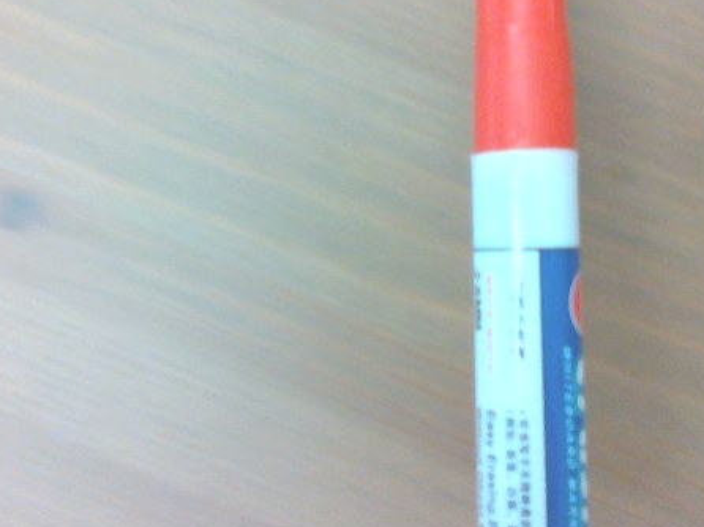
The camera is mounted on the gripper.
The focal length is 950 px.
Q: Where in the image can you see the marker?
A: <523, 248>
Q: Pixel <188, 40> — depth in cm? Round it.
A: About 18 cm.
